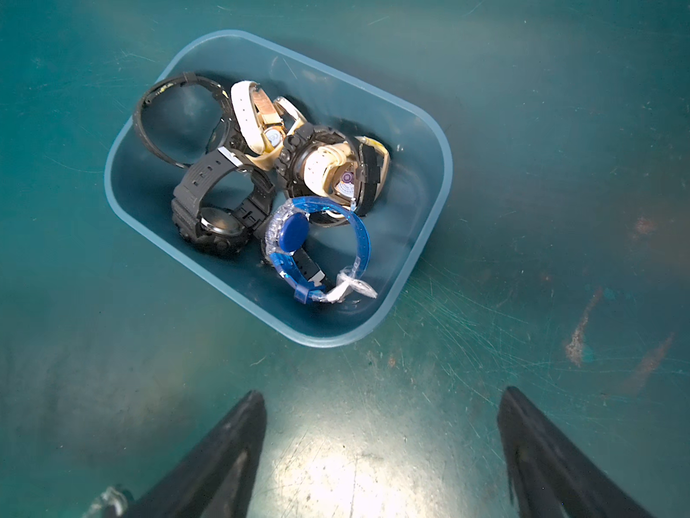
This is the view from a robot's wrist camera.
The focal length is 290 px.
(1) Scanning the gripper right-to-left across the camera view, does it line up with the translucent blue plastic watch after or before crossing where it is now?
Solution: after
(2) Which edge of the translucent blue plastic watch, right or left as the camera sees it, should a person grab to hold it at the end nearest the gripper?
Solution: right
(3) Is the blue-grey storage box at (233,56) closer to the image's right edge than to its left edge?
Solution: no
